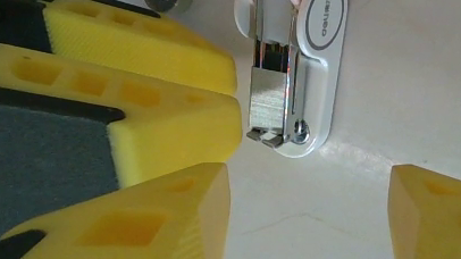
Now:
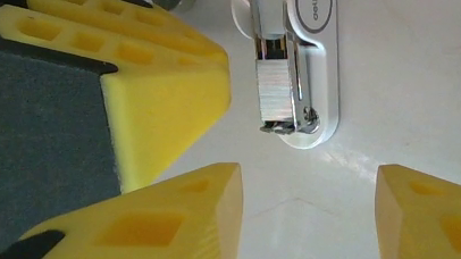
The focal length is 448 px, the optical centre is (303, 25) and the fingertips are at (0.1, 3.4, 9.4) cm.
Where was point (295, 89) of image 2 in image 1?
[290, 100]
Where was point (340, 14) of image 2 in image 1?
[349, 23]
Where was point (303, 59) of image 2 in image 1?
[303, 70]
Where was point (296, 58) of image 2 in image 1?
[296, 69]
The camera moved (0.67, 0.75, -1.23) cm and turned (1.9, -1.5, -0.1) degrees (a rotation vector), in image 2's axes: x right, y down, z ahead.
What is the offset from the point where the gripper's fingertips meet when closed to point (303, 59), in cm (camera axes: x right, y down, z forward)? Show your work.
Match in image 1: (303, 70)
Lens distortion: small
Corrected for the turn = (303, 70) rotated by (-1.9, 1.5, 0.1) degrees = (315, 85)
Disparity in y = 85 - 59 = 26 px
Pixels from centre = 85 - 25 = 60 px
Depth = (focal length * move down - pixels from centre * move ahead) / disparity = (448 * 0.75 - 60 * (-1.23)) / 26 = (336 - (-73.8)) / 26 = 409.8 / 26 = 15.8 cm
Right of the camera = (x - centre x) * depth / focal length = (303 - 303) * 15.8 / 448 = 0.0 cm
Down from the camera = (y - centre y) * depth / focal length = (59 - 25) * 15.8 / 448 = 1.2 cm
From the fingertips = (right, down, depth) - fingertips = (0.0, 1.2, 15.8) - (0.1, 3.4, 9.4) = (-0.1, -2.2, 6.4) cm
Between the fingers? no
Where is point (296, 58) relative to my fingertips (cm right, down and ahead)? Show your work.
Match in image 1: (296, 69)
Lens distortion: small
Corrected for the turn = (296, 69) rotated by (-1.9, 1.5, 0.1) degrees = (308, 84)
Disparity in y = 84 - 58 = 26 px
Pixels from centre = 84 - 25 = 59 px
Depth = (focal length * move down - pixels from centre * move ahead) / disparity = (448 * 0.75 - 59 * (-1.23)) / 26 = (336 - (-72.57)) / 26 = 408.57 / 26 = 15.7 cm
Right of the camera = (x - centre x) * depth / focal length = (296 - 303) * 15.7 / 448 = -0.2 cm
Down from the camera = (y - centre y) * depth / focal length = (58 - 25) * 15.7 / 448 = 1.2 cm
From the fingertips = (right, down, depth) - fingertips = (-0.2, 1.2, 15.7) - (0.1, 3.4, 9.4) = (-0.3, -2.2, 6.3) cm
Between the fingers? no
